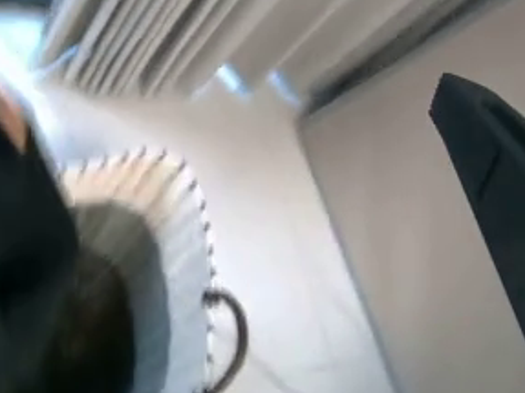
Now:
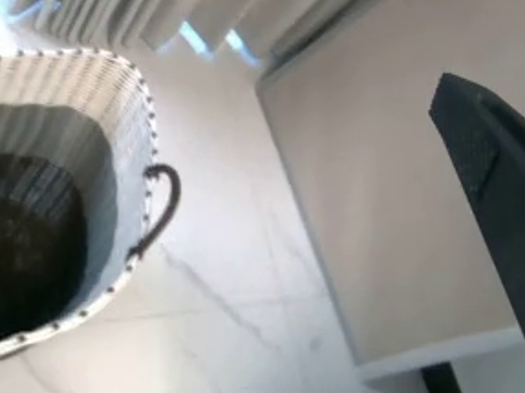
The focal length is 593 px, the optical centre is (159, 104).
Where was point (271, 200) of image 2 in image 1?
[316, 252]
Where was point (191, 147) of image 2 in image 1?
[229, 193]
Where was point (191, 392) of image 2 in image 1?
out of view
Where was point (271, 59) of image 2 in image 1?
[311, 96]
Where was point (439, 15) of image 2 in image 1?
[504, 68]
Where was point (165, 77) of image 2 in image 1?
[203, 124]
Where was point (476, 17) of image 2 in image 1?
out of view
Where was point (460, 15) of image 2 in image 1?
out of view
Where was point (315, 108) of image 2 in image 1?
[362, 156]
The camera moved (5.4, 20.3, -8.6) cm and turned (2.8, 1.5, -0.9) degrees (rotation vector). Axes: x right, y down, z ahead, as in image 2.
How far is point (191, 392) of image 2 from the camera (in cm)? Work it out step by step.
Match in image 1: out of view, so can't triangulate
Depth by eye ≈ 123.9 cm
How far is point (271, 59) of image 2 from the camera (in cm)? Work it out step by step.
Match in image 1: (311, 96)
Lens distortion: small
Without the rotation = (311, 96) rotated by (-2.8, -1.5, 0.9) degrees = (295, 127)
Parallax in y = 127 - 59 = 68 px
Pixels from centre = 127 - 104 = 23 px
Depth = (focal length · move down - pixels from centre · move ahead) / parallax = (593 · 20.3 - 23 · (-8.6)) / 68 = (12037.9 - (-197.8)) / 68 = 12235.7 / 68 = 179.9 cm
